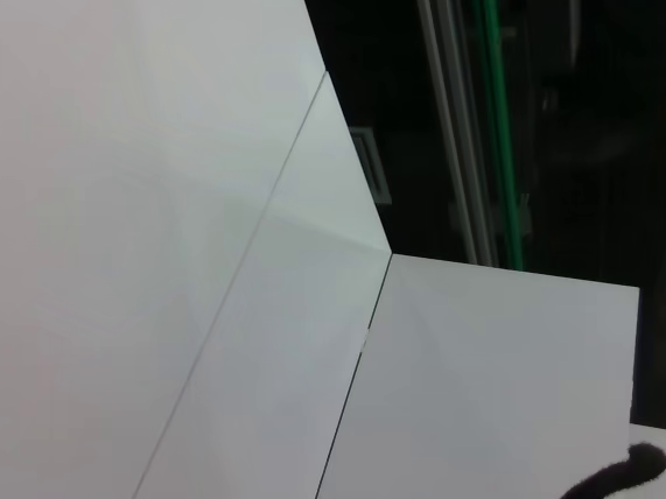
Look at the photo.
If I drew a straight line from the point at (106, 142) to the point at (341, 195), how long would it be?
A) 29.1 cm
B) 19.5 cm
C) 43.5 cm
C)
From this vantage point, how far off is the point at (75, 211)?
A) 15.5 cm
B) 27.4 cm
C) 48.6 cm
C)
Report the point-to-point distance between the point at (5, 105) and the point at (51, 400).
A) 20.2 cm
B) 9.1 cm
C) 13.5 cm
A)
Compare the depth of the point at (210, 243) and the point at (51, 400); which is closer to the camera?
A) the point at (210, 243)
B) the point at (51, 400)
B)
